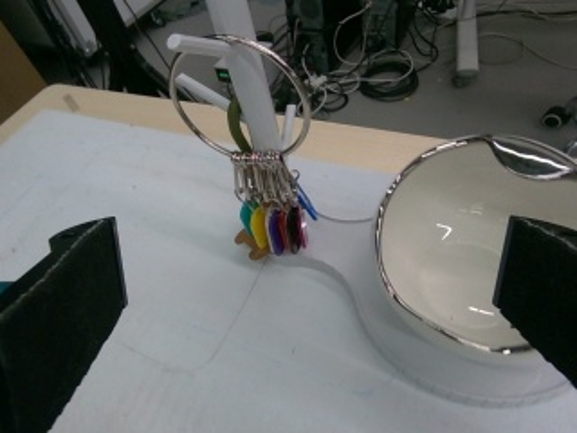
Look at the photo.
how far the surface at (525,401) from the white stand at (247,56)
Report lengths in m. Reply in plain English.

I'd say 0.260 metres.

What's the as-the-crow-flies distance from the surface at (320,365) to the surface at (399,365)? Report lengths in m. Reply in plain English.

It's about 0.055 metres.

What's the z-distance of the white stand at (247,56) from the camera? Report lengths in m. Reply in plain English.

Estimated at 0.206 metres.

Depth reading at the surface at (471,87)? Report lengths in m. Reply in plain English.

Roughly 1.415 metres from the viewpoint.

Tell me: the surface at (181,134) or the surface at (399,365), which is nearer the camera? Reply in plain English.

The surface at (399,365) sits closer.

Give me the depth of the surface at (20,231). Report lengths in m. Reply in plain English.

It's about 0.425 metres away.

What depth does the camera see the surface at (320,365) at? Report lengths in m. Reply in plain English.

About 0.284 metres from the camera.

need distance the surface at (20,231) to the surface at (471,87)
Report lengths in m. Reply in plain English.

My estimate is 1.449 metres.

